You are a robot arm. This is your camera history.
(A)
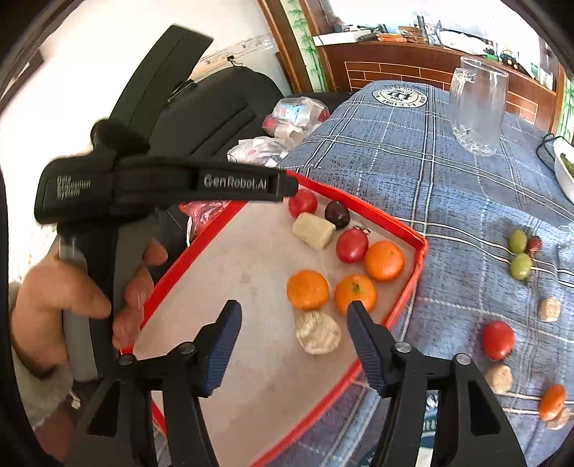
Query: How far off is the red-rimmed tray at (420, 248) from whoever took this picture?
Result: About 176 millimetres from the camera.
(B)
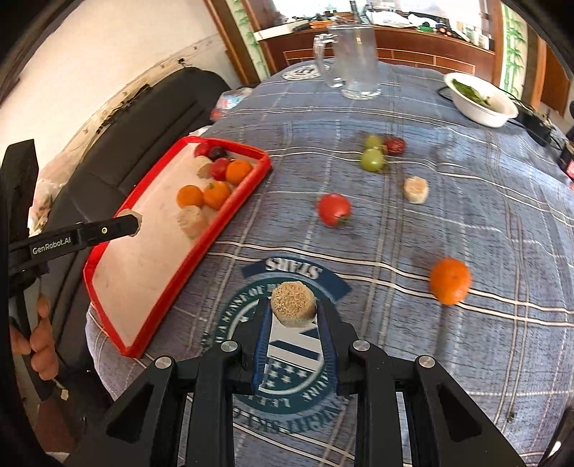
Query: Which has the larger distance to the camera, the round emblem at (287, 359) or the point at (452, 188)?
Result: I think the point at (452, 188).
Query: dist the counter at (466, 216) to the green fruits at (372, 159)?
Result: approx 122 millimetres
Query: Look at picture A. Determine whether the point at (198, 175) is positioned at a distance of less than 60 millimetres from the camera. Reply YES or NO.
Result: NO
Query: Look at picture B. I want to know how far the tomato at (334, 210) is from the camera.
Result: Looks like 193 millimetres.
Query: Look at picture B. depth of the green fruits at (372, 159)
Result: 222 millimetres or so.
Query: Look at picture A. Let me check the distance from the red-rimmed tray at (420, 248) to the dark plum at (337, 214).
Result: My estimate is 86 millimetres.
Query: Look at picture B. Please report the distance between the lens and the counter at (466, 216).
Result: About 174 millimetres.
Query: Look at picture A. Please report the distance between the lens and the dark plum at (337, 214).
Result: It's roughly 210 millimetres from the lens.
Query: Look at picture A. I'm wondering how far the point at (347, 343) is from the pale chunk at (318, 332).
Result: roughly 33 millimetres
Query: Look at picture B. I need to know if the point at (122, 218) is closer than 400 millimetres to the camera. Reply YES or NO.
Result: YES
